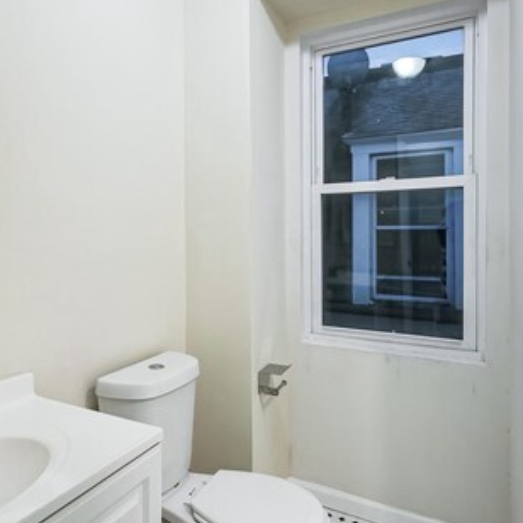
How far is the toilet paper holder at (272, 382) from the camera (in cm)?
186.3
